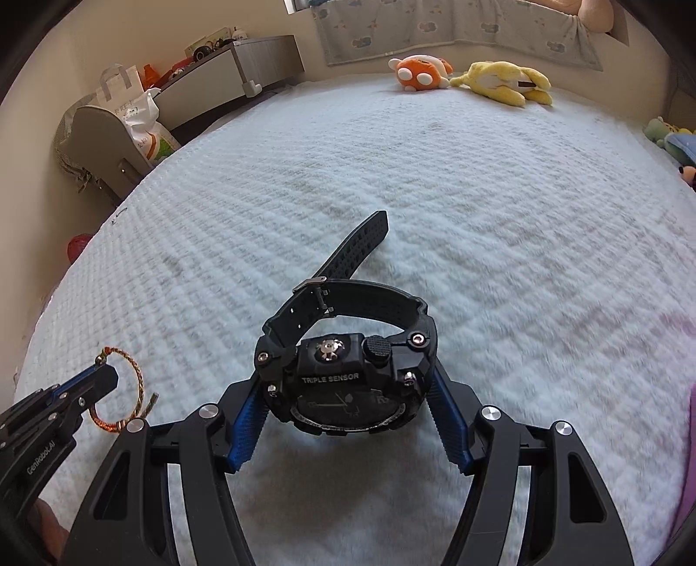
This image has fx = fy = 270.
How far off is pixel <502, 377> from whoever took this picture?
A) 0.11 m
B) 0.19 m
A
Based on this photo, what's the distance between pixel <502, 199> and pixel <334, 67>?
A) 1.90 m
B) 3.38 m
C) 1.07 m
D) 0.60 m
C
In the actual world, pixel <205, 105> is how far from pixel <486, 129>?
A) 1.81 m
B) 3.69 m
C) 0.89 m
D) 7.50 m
C
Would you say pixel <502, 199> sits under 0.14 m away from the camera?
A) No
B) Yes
A
